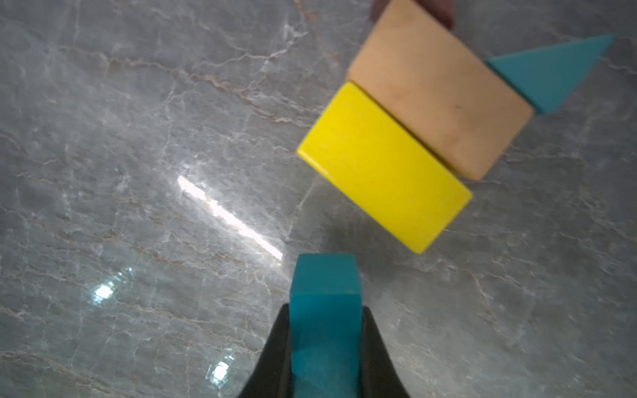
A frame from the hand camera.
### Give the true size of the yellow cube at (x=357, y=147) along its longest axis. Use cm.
My estimate is 6.0 cm.

